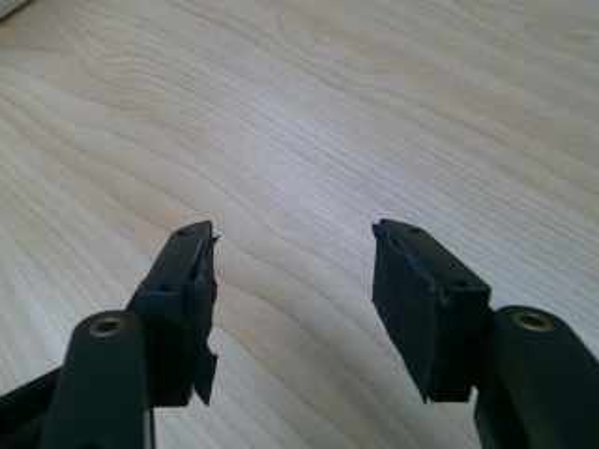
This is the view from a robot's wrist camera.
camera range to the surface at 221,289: 158 millimeters
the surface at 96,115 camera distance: 211 millimeters
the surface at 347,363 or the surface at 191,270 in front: the surface at 191,270
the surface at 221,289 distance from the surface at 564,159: 145 millimeters
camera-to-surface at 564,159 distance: 171 millimeters
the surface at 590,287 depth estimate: 147 millimeters
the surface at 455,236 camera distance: 160 millimeters
